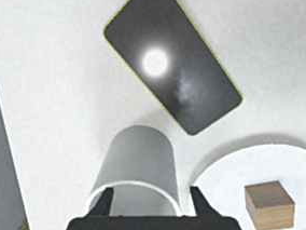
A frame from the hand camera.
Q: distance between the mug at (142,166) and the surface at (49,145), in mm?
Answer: about 157 mm
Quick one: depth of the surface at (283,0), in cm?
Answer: about 20.8 cm
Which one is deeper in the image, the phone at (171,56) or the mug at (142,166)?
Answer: the phone
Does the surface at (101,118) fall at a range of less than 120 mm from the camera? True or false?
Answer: false
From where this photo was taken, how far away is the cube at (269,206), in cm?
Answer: about 23.6 cm
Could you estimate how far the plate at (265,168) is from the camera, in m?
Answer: about 0.266 m
